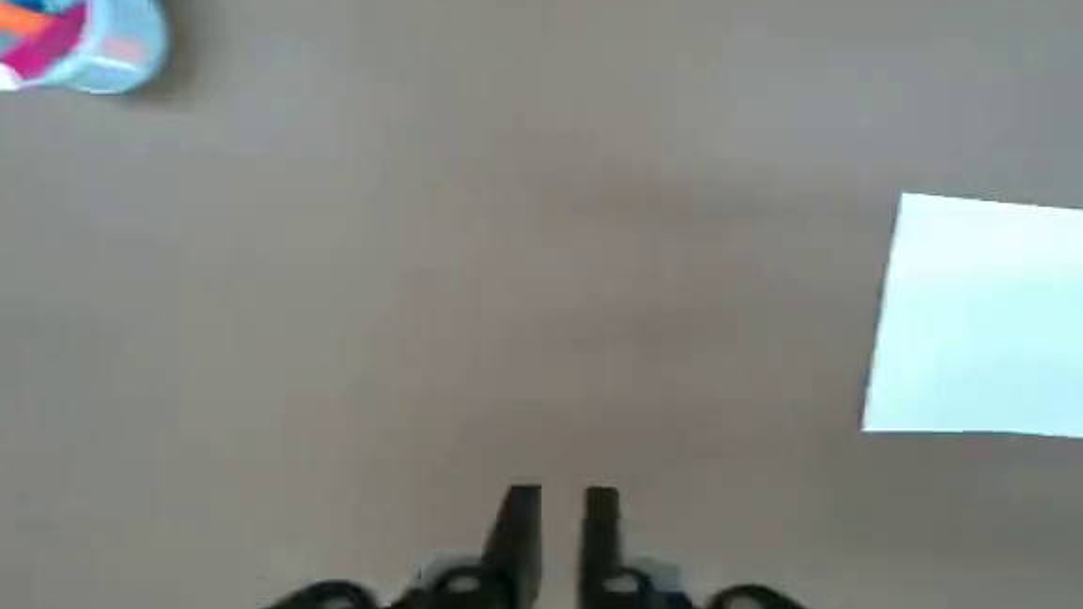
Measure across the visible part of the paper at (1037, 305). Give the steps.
Real span ~ 20.7 cm
Opposite edges: (1024, 433), (1047, 209)
Apparent span = sqrt((1047 - 1024)**2 + (433 - 209)**2) = 225 px
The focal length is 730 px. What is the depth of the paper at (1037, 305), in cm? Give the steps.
Depth = focal length * real span / apparent span = 730 * 20.7 / 225 = 67.2 cm
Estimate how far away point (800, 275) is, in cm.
60.1
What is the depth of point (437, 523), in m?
0.581
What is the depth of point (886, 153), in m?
0.595
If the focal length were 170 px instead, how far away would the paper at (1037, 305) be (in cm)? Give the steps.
Depth = focal length * real span / apparent span = 170 * 20.7 / 225 = 15.6 cm
